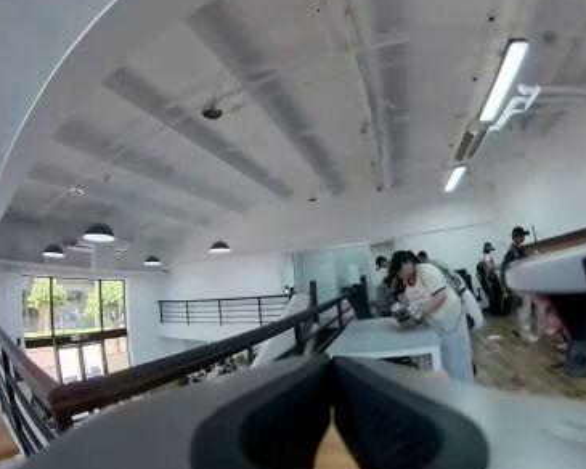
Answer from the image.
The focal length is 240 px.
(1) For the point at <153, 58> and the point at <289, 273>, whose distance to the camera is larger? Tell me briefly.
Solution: Farther: the point at <289, 273>
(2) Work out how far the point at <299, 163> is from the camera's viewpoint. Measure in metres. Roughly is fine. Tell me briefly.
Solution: I'd say 4.9 m.
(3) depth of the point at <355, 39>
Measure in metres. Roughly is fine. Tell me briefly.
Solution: It's 1.8 m away.
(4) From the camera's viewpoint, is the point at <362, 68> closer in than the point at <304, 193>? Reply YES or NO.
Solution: YES
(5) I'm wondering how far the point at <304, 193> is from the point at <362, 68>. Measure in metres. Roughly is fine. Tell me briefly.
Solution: Around 4.1 m, point to point.
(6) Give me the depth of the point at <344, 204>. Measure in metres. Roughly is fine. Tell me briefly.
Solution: Approximately 5.8 m.
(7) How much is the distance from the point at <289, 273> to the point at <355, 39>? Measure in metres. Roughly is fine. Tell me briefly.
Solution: Approximately 5.0 m.
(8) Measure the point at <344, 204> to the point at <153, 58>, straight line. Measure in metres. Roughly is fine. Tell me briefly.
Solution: Looks like 4.8 m.
